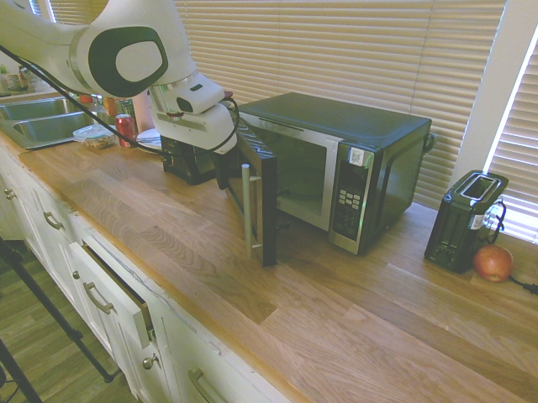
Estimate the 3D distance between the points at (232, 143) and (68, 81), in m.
0.252
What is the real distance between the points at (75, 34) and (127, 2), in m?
0.081
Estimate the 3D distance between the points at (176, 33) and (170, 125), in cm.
17.5
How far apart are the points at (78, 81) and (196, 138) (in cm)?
19.2
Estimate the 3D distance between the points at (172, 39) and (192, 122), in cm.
13.2
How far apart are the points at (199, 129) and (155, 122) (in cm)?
13.7
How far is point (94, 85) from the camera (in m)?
0.441
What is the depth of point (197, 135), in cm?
57.6
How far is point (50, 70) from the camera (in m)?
0.476
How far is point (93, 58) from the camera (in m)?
0.412
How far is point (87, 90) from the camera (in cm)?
47.3
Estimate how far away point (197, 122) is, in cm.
55.7
